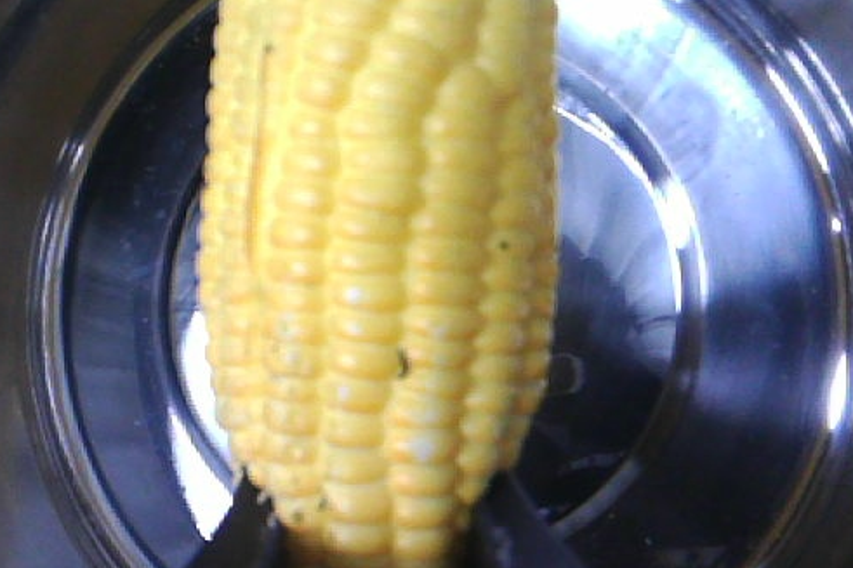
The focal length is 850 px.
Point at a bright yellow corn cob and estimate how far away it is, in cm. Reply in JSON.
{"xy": [379, 252], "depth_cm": 8.4}
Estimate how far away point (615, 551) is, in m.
0.198
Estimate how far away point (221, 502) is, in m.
0.217
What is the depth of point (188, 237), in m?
0.223
